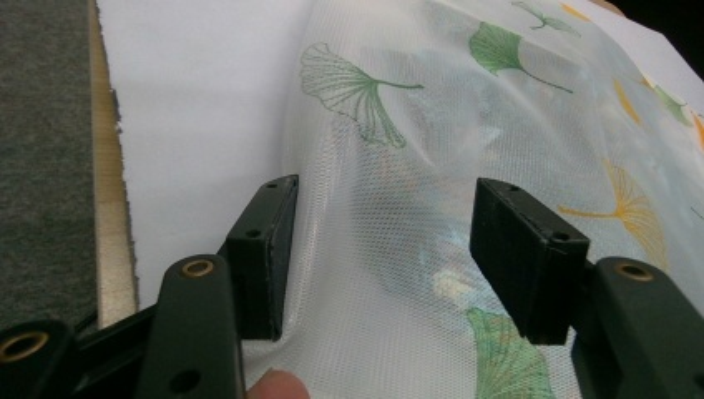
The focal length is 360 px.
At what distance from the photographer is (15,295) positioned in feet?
1.75

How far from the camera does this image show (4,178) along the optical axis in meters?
0.59

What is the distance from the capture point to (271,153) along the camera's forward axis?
0.14 meters

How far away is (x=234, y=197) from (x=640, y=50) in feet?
1.87

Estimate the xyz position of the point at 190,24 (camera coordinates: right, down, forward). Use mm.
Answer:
(-68, -74, 150)

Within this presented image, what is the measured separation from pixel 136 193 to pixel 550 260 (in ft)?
0.39

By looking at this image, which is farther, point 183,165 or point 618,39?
point 618,39

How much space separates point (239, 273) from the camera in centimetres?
7.4

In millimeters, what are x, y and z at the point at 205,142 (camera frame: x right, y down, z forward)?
(-55, -21, 133)

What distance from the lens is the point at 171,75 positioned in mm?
137

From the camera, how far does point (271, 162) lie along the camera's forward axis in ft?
0.45

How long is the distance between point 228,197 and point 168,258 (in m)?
0.03

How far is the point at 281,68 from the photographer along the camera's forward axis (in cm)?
16.5

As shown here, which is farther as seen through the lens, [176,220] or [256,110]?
[256,110]

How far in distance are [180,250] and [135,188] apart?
0.094ft

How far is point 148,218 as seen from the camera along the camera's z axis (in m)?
0.11

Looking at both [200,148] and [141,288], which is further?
[200,148]
